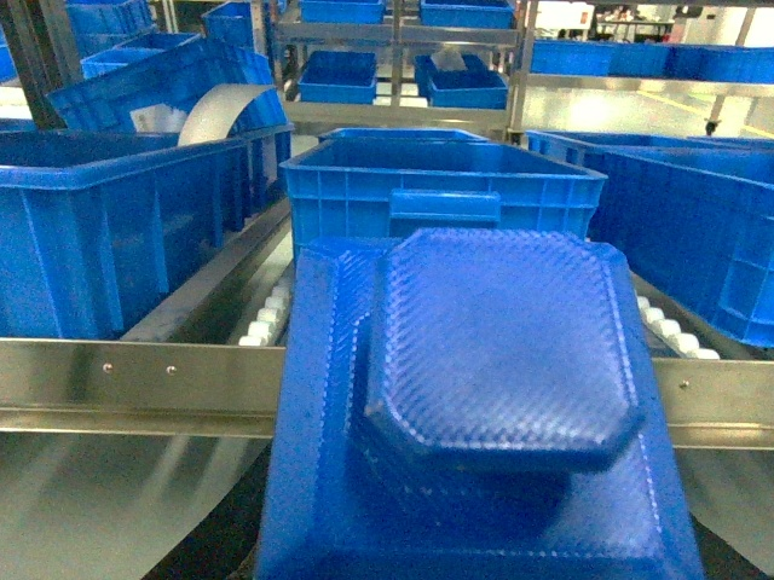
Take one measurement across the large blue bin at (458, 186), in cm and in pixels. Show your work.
Actual size: about 30.0 cm
Edges: (290, 198), (604, 177)
Size in pixels = sqrt((604 - 290)^2 + (198 - 177)^2) = 315 px
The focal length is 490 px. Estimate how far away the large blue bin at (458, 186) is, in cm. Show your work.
Distance from the camera = focal length * actual size / size in pixels = 490 * 30.0 / 315 = 46.7 cm
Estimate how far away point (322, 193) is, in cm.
46.3
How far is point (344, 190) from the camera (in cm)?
46.1
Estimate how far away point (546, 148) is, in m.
1.110
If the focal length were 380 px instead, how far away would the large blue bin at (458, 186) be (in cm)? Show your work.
Distance from the camera = focal length * actual size / size in pixels = 380 * 30.0 / 315 = 36.2 cm
